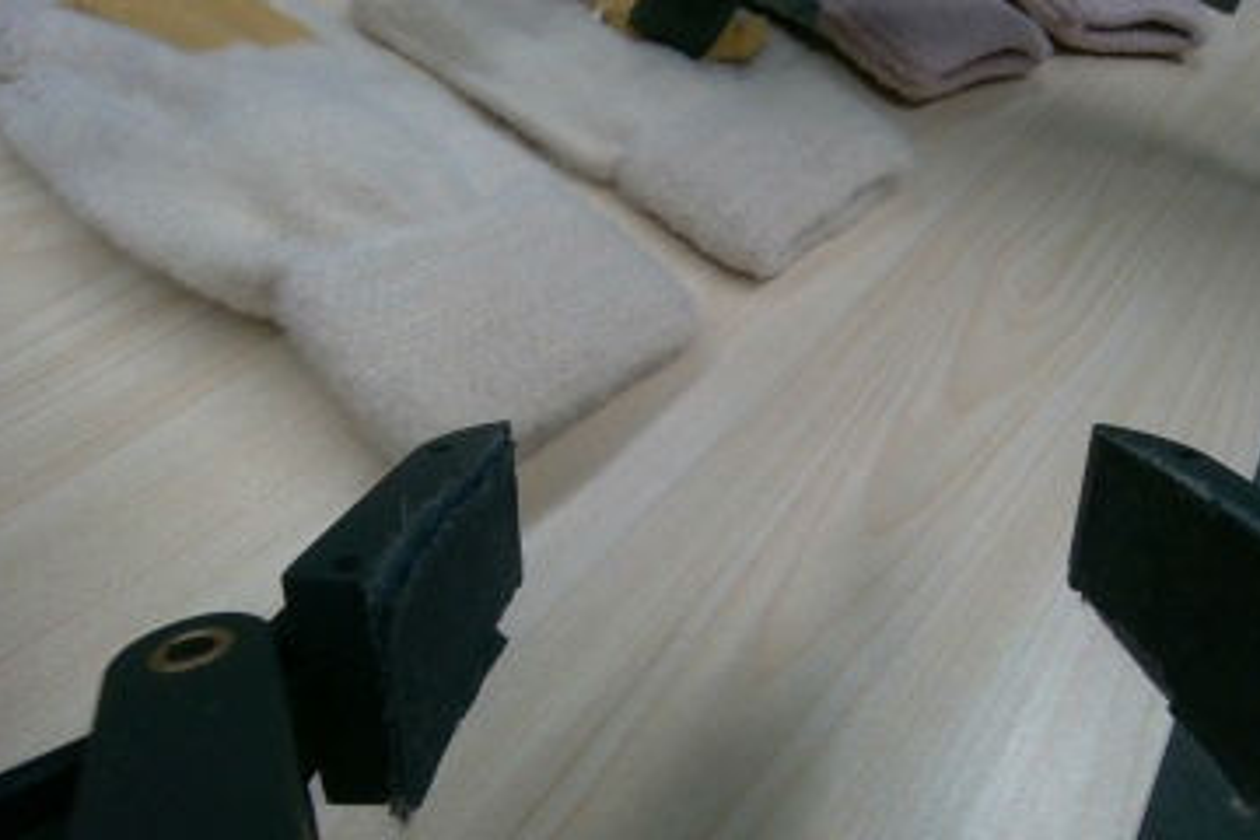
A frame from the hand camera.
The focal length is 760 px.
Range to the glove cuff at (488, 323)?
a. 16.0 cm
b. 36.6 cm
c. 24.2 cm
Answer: a. 16.0 cm
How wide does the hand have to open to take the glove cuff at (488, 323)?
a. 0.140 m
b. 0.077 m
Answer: b. 0.077 m
